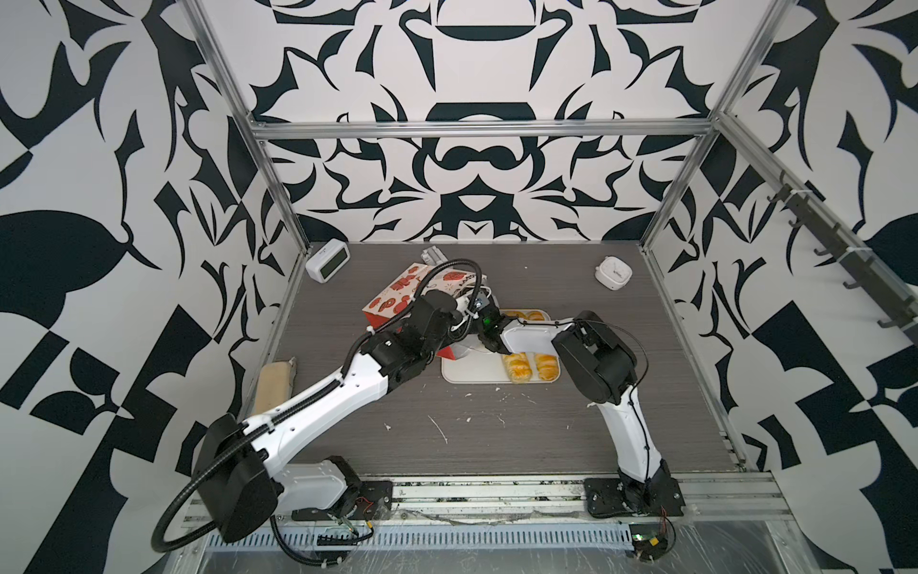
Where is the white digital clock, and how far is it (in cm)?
(328, 259), 108.9 cm
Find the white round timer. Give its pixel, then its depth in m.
(613, 272), 1.110 m
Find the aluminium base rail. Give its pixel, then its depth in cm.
(507, 513), 74.0 cm
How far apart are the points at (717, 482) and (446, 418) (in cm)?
60.4
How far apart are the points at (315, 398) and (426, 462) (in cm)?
44.5
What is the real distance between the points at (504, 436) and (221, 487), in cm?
59.2
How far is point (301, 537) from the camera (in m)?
0.71
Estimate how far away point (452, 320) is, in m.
0.60
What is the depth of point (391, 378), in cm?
53.1
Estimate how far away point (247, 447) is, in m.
0.41
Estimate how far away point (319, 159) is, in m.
1.04
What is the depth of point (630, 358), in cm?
59.3
